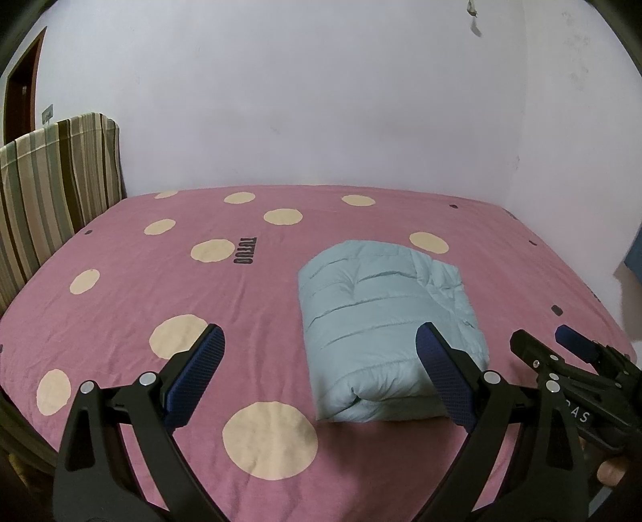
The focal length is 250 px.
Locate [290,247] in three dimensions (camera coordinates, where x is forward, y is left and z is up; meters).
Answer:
(0.548, 0.077, 0.031)

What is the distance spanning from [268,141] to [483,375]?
98.3cm

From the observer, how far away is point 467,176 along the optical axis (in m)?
0.932

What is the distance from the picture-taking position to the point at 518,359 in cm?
28.5

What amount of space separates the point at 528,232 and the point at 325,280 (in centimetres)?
94.1

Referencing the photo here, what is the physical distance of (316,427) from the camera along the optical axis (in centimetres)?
23.0

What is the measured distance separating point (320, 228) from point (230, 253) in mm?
236

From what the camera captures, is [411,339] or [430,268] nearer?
[411,339]

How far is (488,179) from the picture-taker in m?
0.935

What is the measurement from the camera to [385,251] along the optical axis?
412 millimetres

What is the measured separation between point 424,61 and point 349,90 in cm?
35.6

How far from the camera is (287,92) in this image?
2.513 ft

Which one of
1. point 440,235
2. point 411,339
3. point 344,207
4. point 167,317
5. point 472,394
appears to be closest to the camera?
point 472,394

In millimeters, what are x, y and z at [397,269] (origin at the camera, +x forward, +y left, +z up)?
(368, -111, -11)

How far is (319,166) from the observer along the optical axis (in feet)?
3.016

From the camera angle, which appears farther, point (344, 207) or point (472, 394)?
point (344, 207)

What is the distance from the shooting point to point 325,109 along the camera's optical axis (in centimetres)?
80.6

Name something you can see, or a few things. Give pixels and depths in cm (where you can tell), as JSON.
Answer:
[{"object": "brown door", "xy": [24, 84]}, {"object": "pale blue quilted puffer jacket", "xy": [381, 313], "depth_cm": 28.9}, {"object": "pink bed sheet", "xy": [161, 289], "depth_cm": 39.0}, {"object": "striped headboard cover", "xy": [52, 181]}, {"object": "white wall", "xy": [321, 100], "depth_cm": 78.8}]
